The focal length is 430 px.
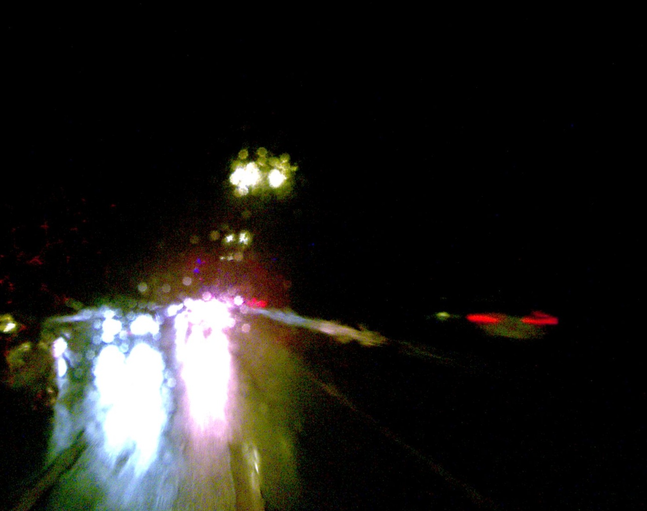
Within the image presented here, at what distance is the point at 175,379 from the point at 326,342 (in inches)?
226

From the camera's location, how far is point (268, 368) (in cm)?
1000

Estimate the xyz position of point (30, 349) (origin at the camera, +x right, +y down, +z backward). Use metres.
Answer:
(-4.06, 1.28, -5.19)

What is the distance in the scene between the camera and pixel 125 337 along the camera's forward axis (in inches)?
582

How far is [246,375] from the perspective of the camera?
8912 millimetres

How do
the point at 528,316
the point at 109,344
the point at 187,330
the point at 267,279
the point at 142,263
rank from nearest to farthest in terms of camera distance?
1. the point at 528,316
2. the point at 109,344
3. the point at 187,330
4. the point at 267,279
5. the point at 142,263

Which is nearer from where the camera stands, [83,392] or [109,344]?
[83,392]

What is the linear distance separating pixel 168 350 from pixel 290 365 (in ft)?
17.0

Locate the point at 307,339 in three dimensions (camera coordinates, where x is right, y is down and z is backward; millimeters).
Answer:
(-513, 2904, -15057)

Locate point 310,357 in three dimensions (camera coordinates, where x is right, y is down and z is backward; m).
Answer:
(-0.32, 2.71, -11.55)

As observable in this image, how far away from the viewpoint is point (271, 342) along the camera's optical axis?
15282 millimetres

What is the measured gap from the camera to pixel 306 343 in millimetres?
14582

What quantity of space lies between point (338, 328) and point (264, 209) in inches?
732

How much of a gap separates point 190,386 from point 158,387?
2.06 feet

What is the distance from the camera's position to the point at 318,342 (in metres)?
13.7

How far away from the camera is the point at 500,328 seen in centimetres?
1086

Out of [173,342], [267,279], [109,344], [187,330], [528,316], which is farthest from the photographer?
[267,279]

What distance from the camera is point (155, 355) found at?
12107 mm

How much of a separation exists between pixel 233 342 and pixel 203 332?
6518 millimetres

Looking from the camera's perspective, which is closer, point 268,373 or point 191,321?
point 268,373

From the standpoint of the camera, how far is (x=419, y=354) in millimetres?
7600

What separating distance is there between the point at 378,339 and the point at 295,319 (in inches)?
427

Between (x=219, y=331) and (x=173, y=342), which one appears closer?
(x=173, y=342)
